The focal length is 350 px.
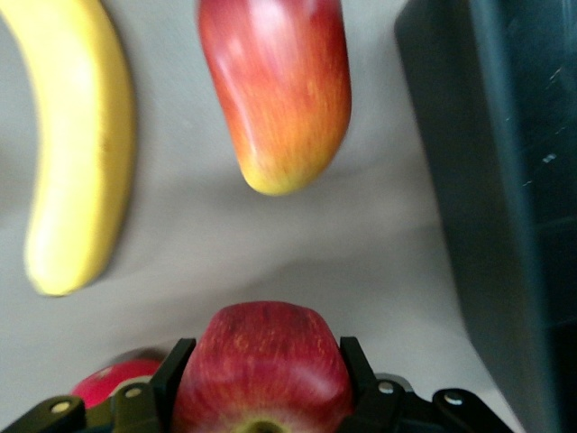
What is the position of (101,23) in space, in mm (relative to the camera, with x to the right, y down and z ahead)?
(-89, -92, 162)

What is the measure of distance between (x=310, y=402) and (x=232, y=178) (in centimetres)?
12.7

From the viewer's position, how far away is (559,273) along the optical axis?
219 millimetres

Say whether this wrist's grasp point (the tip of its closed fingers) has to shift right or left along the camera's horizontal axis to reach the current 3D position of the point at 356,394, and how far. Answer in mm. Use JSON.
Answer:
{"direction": "right", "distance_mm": 33}

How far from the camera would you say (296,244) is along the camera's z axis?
21.3cm

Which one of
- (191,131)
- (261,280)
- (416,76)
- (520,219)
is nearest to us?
(520,219)

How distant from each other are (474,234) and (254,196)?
11.7 centimetres

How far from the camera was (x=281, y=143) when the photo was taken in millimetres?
147

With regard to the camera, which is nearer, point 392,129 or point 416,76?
point 416,76

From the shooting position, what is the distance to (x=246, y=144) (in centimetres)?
15.3

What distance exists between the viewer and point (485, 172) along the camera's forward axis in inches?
4.93

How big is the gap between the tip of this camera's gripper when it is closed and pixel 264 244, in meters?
0.07

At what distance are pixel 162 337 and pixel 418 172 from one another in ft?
0.64

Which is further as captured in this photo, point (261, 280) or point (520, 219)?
point (261, 280)

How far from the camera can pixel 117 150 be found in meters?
0.18

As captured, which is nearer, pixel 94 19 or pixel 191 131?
pixel 94 19

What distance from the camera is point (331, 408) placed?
0.387 feet

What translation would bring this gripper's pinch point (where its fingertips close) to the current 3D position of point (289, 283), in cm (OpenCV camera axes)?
(0.9, -2.2, 5.7)

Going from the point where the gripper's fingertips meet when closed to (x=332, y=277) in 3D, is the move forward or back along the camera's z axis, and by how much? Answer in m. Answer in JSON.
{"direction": "forward", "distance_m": 0.056}

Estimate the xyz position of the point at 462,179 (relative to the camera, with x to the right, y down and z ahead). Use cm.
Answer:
(7.5, -1.8, 15.3)

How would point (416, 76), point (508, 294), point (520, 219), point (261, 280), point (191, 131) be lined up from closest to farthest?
1. point (520, 219)
2. point (508, 294)
3. point (416, 76)
4. point (191, 131)
5. point (261, 280)

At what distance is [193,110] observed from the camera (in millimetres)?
190

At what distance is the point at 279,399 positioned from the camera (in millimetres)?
116

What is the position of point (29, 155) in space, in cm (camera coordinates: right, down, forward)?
(-14.9, -3.7, 19.7)

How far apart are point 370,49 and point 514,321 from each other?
14.6 centimetres

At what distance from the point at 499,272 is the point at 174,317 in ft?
0.62

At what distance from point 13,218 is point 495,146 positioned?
252 millimetres
